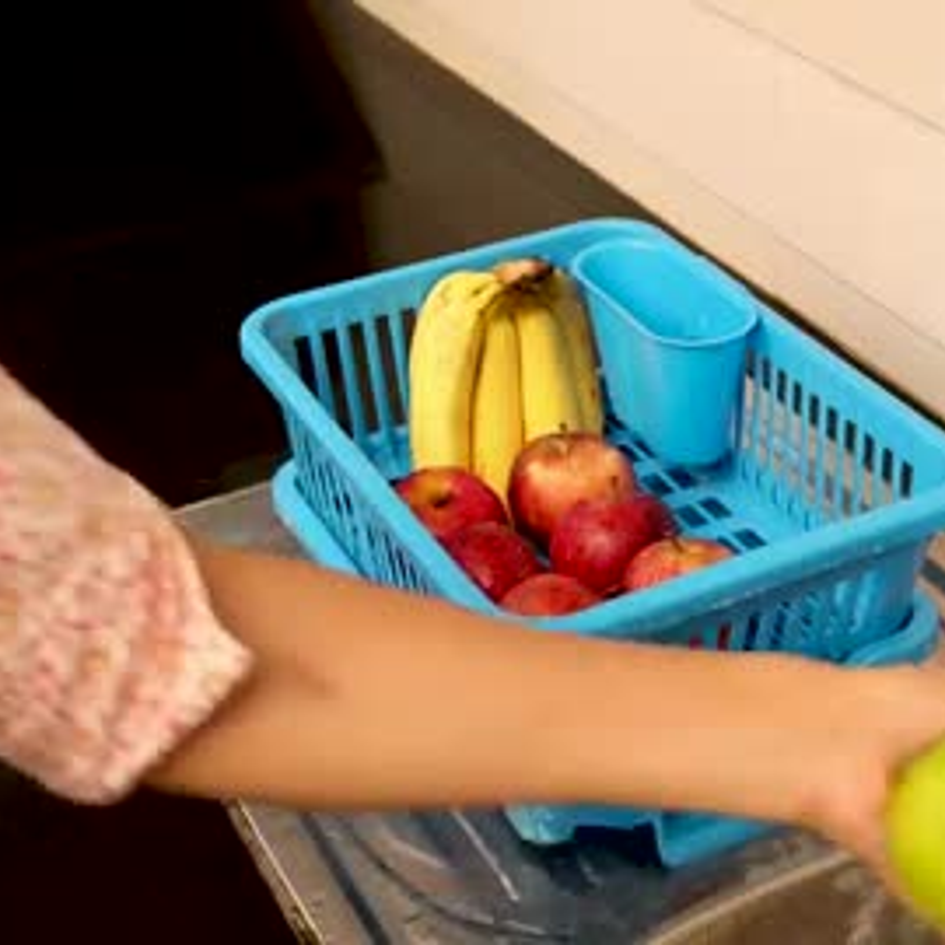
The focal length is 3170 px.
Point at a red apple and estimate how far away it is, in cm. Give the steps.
Location: (565, 477)
Edges: (509, 505), (624, 453)
Span in pixels = √((624 − 509)² + (505 − 453)²) = 126 px
True span ≈ 7.3 cm
Distance from the camera = focal length × true span ÷ span in pixels = 3170 × 7.3 ÷ 126 = 183.7 cm
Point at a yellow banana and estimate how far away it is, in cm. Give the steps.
Location: (446, 369)
Edges: (432, 463), (463, 274)
Span in pixels = √((463 − 432)² + (463 − 274)²) = 192 px
True span ≈ 11.3 cm
Distance from the camera = focal length × true span ÷ span in pixels = 3170 × 11.3 ÷ 192 = 186.6 cm
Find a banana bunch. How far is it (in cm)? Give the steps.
Location: (498, 369)
Edges: (442, 463), (558, 267)
Span in pixels = √((558 − 442)² + (463 − 267)²) = 228 px
True span ≈ 13.5 cm
Distance from the camera = focal length × true span ÷ span in pixels = 3170 × 13.5 ÷ 228 = 187.7 cm
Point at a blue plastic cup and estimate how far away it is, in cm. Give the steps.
Location: (670, 344)
Edges: (631, 239), (708, 463)
Span in pixels = √((708 − 631)² + (463 − 239)²) = 237 px
True span ≈ 14.3 cm
Distance from the camera = focal length × true span ÷ span in pixels = 3170 × 14.3 ÷ 237 = 191.3 cm
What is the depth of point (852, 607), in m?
1.747
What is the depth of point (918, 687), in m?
1.425
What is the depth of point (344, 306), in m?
1.916
